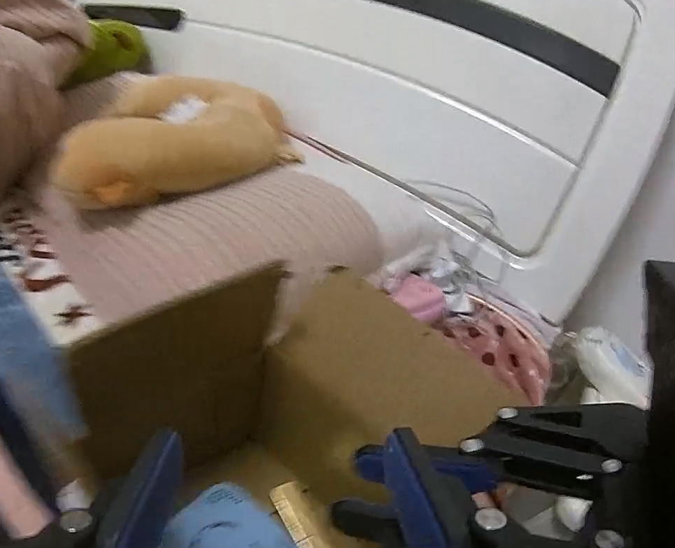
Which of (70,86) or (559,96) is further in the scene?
(70,86)

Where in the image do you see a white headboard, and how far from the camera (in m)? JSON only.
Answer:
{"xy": [391, 62], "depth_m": 0.596}

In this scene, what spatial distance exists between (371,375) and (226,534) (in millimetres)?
138

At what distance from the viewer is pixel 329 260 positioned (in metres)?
0.423

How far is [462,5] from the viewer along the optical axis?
51.7 cm

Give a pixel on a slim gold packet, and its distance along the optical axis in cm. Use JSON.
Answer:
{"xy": [310, 534], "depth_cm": 26.4}

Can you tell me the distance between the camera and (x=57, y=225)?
45.1 centimetres

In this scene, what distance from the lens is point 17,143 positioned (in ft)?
1.400

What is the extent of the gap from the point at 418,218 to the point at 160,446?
48.9 cm

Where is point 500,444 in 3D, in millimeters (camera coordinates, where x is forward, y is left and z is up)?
(160, -70, -68)

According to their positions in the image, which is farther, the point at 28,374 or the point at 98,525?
the point at 28,374

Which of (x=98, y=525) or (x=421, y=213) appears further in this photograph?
(x=421, y=213)

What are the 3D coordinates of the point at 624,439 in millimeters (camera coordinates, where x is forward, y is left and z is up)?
(146, -129, -66)

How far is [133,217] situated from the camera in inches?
16.51

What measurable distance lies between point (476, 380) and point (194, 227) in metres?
0.293

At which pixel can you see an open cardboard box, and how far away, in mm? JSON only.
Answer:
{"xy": [356, 356], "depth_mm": 250}

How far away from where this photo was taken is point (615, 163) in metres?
0.474

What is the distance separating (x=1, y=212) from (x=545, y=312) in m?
0.802

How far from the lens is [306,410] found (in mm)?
267

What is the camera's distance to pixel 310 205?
0.459m
